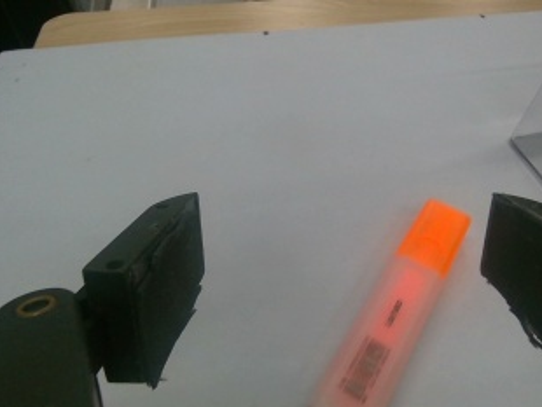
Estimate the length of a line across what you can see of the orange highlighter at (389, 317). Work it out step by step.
Physical size ≈ 2.3 cm
Opposite edges: (367, 306), (420, 332)
Apparent size = sqrt((420 - 367)^2 + (332 - 306)^2) = 59 px
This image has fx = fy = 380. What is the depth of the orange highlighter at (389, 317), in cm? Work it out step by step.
Depth = focal length * physical size / apparent size = 380 * 2.3 / 59 = 14.8 cm
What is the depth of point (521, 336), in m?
0.164
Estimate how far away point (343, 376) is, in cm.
13.8
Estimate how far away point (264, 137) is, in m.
0.236
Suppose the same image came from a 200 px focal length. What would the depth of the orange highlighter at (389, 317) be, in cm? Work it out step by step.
Depth = focal length * physical size / apparent size = 200 * 2.3 / 59 = 7.8 cm
